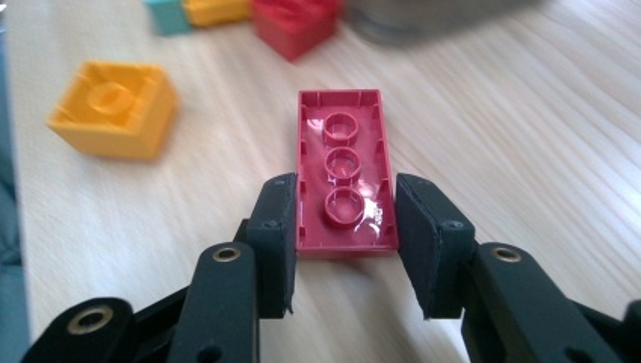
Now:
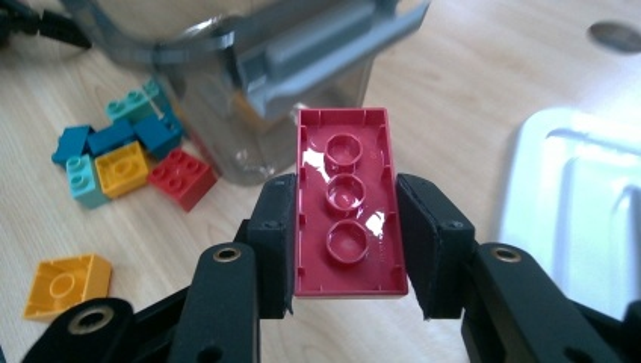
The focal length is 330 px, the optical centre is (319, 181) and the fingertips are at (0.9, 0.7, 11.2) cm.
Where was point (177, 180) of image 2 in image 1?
[293, 7]
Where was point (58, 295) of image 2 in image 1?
[101, 108]
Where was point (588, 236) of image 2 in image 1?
out of view
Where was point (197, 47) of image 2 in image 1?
out of view
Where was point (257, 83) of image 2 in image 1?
out of view
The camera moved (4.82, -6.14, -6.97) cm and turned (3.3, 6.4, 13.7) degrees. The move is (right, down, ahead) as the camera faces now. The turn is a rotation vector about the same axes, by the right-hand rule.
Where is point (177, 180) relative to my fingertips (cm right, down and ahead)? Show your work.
Match in image 1: (293, 7)
Lens distortion: small
Corrected for the turn = (293, 7) rotated by (-3.3, -6.4, -13.7) degrees = (219, 42)
Parallax in y = 42 - 180 = -138 px
Pixels from centre = 42 - 181 = -139 px
Depth = (focal length · move down - pixels from centre · move ahead) / parallax = (330 · (-6.14) - (-139) · (-6.97)) / (-138) = (-2026.2 - 968.83) / (-138) = -2995.03 / (-138) = 21.7 cm
Right of the camera = (x - centre x) · depth / focal length = (177 - 319) · 21.7 / 330 = -9.3 cm
Down from the camera = (y - centre y) · depth / focal length = (180 - 181) · 21.7 / 330 = -0.1 cm
Offset = (right, down, depth) - fingertips = (-9.3, -0.1, 21.7) - (0.9, 0.7, 11.2) = (-10.2, -0.8, 10.5) cm
Is that point where the fingertips would close? no
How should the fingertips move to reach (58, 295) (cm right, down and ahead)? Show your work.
Match in image 1: (101, 108)
Lens distortion: small
Corrected for the turn = (101, 108) rotated by (-3.3, -6.4, -13.7) degrees = (35, 184)
Parallax in y = 184 - 295 = -111 px
Pixels from centre = 184 - 181 = 3 px
Depth = (focal length · move down - pixels from centre · move ahead) / parallax = (330 · (-6.14) - 3 · (-6.97)) / (-111) = (-2026.2 - (-20.91)) / (-111) = -2005.29 / (-111) = 18.1 cm
Right of the camera ≈ -14.5 cm
Down from the camera ≈ 6.4 cm
Offset = (right, down, depth) - fingertips = (-14.5, 6.4, 18.1) - (0.9, 0.7, 11.2) = (-15.4, 5.7, 6.9) cm
Is that point where the fingertips would close? no
